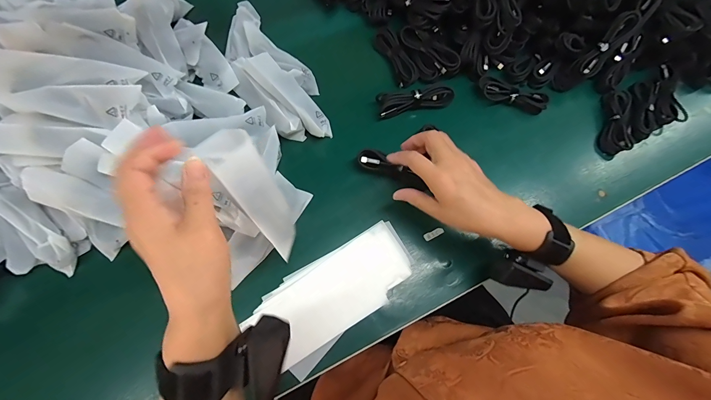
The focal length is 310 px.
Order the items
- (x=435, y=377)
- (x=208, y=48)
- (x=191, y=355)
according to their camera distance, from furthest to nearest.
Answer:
(x=208, y=48) → (x=435, y=377) → (x=191, y=355)

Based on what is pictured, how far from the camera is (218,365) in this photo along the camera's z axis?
22.9 cm

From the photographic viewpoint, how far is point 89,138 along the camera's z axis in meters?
0.361

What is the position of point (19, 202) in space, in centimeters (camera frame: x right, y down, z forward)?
(-40.5, 0.3, 37.6)

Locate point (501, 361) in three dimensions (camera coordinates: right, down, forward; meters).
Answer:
(0.124, 0.137, 0.266)

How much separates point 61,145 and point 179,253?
0.282 m

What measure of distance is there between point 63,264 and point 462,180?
1.568 ft

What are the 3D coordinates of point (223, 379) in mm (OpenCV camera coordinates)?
(-98, 134, 233)

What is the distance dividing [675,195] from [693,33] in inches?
41.42

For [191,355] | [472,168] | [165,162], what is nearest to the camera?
[191,355]

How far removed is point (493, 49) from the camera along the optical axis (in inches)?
19.31

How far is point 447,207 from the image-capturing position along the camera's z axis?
0.348 meters

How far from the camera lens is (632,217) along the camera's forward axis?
1.256 meters

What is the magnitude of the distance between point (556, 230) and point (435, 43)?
0.348m

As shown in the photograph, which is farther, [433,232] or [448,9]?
[448,9]

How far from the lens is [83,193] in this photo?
14.07 inches

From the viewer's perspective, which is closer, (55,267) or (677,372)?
(677,372)

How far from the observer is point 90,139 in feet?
1.186

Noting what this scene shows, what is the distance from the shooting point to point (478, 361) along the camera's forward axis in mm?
272

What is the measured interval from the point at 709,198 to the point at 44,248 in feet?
5.982

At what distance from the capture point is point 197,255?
0.213 meters

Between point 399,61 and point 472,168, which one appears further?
point 399,61

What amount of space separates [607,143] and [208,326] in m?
0.589
